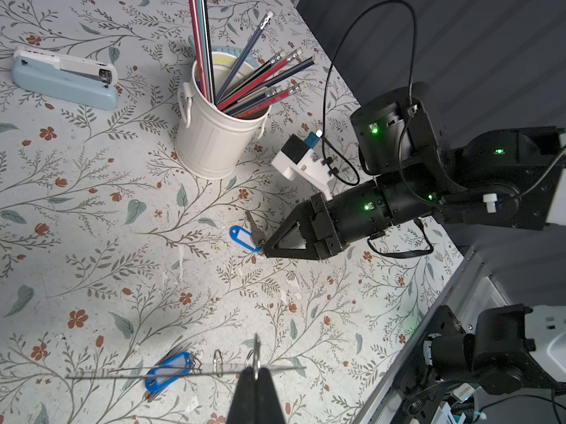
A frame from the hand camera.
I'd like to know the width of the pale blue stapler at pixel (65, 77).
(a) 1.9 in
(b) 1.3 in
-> a
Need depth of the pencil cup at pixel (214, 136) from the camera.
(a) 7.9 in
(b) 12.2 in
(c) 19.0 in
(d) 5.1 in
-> b
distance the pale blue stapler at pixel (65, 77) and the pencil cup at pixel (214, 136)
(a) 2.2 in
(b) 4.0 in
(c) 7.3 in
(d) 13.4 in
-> c
